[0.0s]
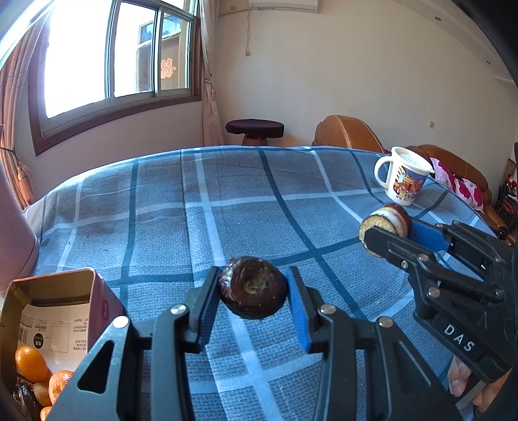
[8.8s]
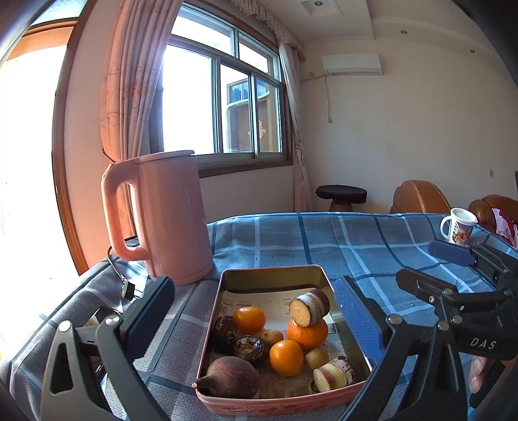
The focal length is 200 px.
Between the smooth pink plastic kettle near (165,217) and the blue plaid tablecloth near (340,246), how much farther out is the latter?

about 10.3 centimeters

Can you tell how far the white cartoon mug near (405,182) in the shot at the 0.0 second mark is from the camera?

about 28.9 centimeters

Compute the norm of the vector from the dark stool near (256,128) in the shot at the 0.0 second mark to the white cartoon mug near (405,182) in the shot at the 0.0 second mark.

about 170.2 centimeters

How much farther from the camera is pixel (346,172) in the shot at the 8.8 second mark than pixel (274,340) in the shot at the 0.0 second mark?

218.0 centimeters

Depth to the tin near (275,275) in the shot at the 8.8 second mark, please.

about 29.1 centimeters

